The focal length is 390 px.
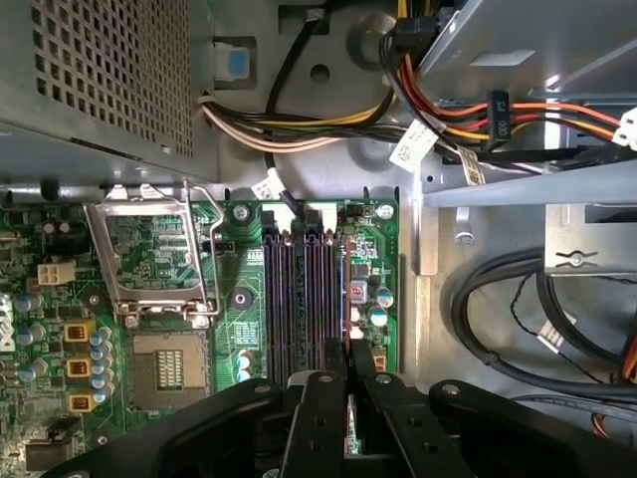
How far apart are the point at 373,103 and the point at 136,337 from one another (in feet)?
0.559

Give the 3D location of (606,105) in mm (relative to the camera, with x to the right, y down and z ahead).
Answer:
(134, -65, 182)

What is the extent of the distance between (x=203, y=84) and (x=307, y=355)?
0.458ft

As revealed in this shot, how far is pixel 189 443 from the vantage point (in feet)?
0.287

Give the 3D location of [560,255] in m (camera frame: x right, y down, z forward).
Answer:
(0.097, 0.005, 0.157)

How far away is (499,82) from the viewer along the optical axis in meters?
0.162

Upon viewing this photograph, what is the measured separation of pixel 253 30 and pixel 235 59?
0.68 inches

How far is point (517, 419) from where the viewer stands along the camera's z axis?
9.1 centimetres

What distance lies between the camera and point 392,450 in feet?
0.270

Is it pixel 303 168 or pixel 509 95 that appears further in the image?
pixel 303 168

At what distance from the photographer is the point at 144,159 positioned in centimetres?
11.9

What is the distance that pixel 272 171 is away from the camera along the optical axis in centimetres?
19.4

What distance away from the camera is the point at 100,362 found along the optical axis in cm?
19.6

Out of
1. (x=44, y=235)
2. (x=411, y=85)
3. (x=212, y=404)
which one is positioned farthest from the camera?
(x=44, y=235)

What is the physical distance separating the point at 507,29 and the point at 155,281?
0.595ft

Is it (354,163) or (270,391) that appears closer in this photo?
(270,391)

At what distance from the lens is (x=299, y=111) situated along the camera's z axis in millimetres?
202
